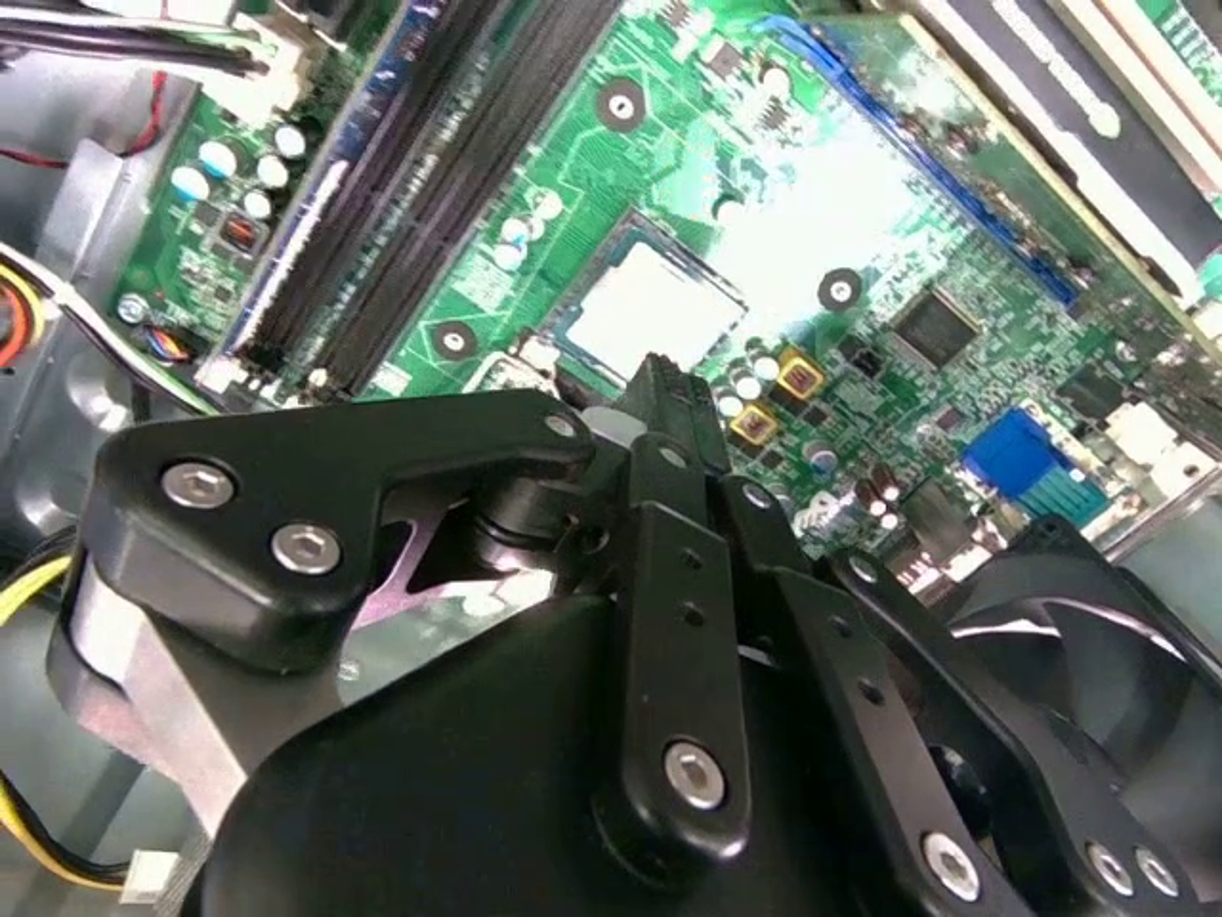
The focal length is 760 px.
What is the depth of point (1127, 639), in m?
0.156
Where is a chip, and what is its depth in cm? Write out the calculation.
Location: (930, 325)
Endpoints: (912, 351), (955, 308)
Size in pixels = sqrt((955 - 912)^2 + (351 - 308)^2) = 61 px
Real size: about 1.6 cm
Distance = focal length * real size / size in pixels = 760 * 1.6 / 61 = 19.9 cm
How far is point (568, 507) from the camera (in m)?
0.110
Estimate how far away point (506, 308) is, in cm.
20.4
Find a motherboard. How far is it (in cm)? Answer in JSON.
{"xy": [774, 195], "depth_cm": 19.0}
